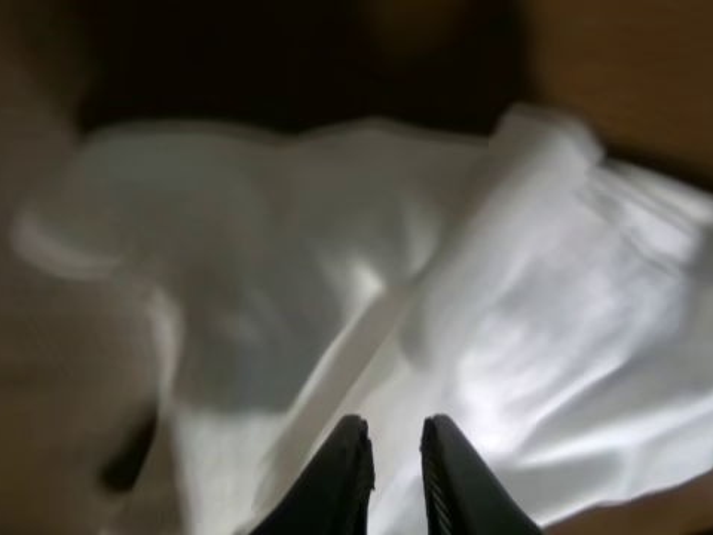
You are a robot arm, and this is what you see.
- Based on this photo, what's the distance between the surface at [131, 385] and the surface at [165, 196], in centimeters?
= 6
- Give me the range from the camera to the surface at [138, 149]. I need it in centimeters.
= 12
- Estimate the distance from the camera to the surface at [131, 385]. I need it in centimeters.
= 15
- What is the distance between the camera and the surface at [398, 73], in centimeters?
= 12
